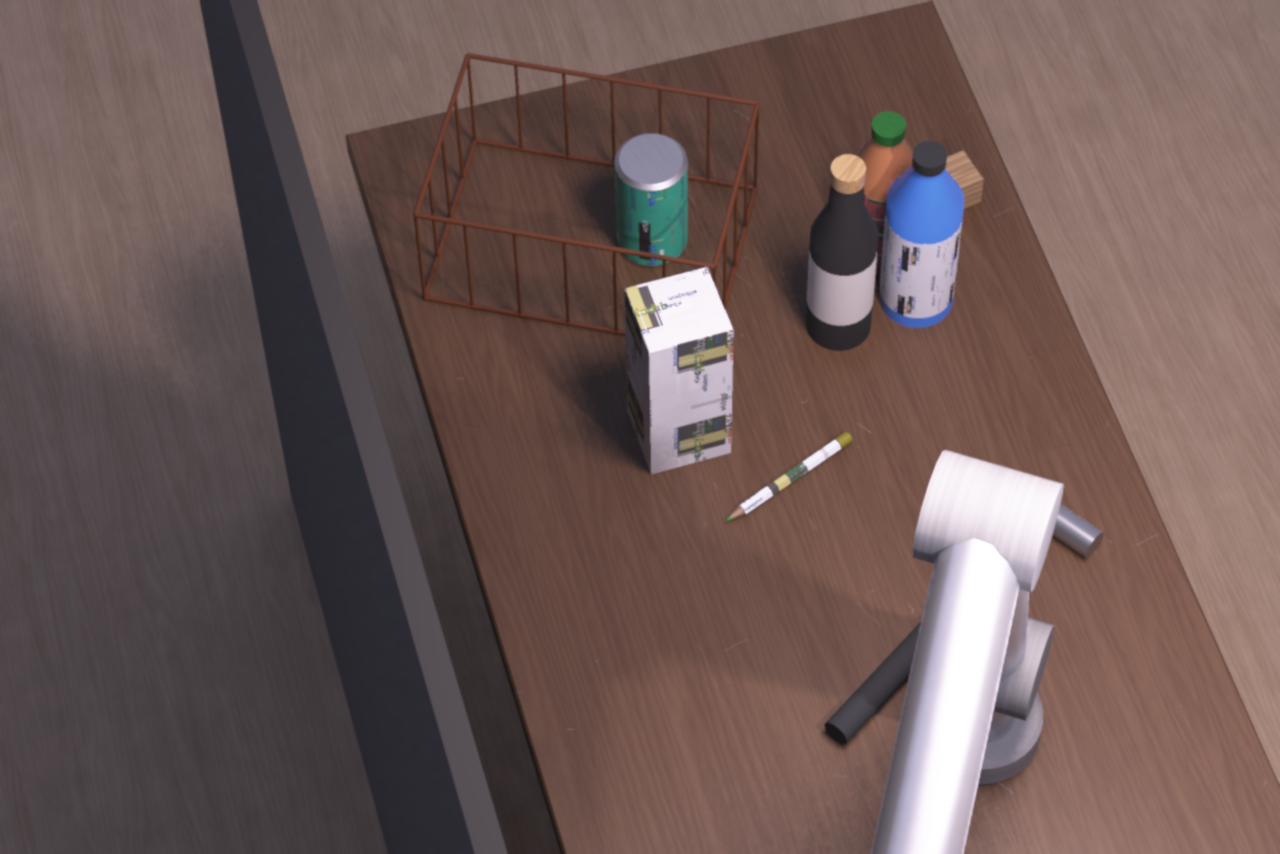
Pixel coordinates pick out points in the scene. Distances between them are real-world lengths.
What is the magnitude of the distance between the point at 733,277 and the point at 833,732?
488 mm

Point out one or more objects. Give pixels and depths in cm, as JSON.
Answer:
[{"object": "bottle", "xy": [842, 262], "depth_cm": 292.3}]

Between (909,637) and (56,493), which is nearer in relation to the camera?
(909,637)

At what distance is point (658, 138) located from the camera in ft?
9.908

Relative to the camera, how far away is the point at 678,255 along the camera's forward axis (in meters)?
3.091

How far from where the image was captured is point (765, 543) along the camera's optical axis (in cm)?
292.2

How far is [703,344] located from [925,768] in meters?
0.628

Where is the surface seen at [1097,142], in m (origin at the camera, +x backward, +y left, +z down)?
(-3.938, -0.542, -0.337)

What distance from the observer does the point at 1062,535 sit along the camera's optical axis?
2.902 metres

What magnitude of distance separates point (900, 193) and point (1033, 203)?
0.992 meters

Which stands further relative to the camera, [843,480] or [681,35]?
[681,35]

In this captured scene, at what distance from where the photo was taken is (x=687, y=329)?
2818 millimetres

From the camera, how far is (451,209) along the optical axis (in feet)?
10.251

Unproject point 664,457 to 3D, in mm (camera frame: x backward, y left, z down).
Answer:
(-2946, -22, 27)

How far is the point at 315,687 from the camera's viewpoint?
3.541 meters

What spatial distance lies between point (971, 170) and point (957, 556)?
2.728 ft

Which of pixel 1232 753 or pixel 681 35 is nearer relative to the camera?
pixel 1232 753

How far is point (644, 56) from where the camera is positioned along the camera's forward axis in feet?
13.190
